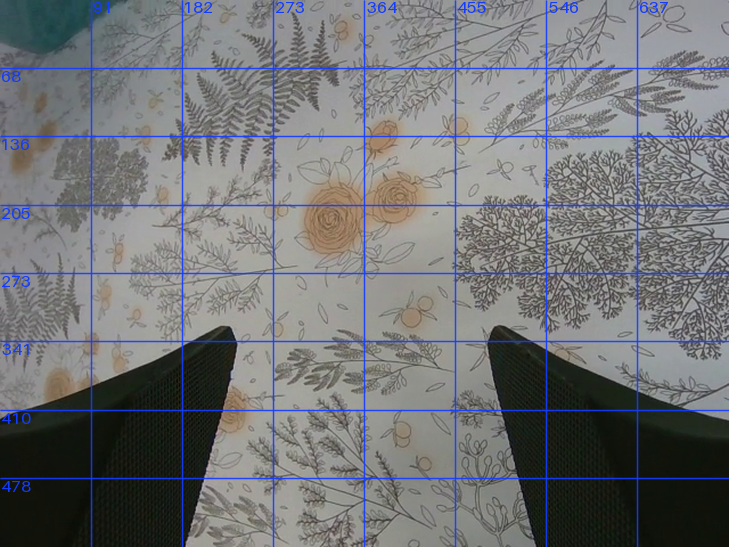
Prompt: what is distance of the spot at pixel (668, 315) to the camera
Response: Roughly 19.1 centimeters

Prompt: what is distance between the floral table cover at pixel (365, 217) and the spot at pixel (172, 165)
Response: Roughly 17.2 centimeters

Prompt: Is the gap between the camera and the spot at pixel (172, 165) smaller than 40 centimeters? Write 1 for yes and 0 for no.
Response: 1

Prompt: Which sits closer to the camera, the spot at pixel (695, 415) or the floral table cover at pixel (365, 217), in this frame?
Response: The spot at pixel (695, 415)

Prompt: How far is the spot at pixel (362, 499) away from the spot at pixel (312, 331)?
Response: Roughly 9.8 centimeters

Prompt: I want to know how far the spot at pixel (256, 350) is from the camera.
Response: Roughly 28.6 centimeters

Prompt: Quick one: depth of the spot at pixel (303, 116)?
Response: Roughly 28.8 centimeters

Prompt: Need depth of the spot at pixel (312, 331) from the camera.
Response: Roughly 26.9 centimeters

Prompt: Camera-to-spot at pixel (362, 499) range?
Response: Roughly 24.4 centimeters

